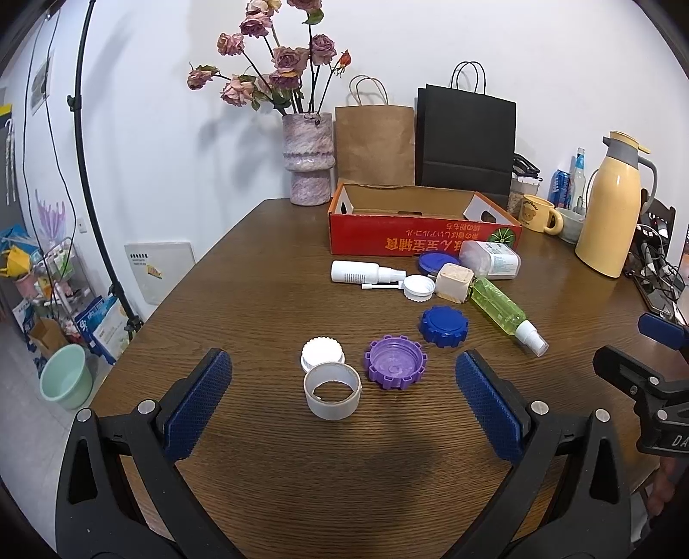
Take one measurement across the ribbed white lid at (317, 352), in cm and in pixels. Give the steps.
Real span: about 3.9 cm
Edge pixels: (300, 357), (342, 347)
Span in pixels = sqrt((342 - 300)^2 + (357 - 347)^2) = 43 px
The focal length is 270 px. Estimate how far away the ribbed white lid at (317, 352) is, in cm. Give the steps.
Depth = focal length * real span / span in pixels = 270 * 3.9 / 43 = 24.5 cm
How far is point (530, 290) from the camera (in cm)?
32.9
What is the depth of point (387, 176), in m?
0.639
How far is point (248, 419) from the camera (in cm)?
18.4
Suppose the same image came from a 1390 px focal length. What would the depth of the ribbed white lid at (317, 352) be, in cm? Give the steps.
Depth = focal length * real span / span in pixels = 1390 * 3.9 / 43 = 126.1 cm
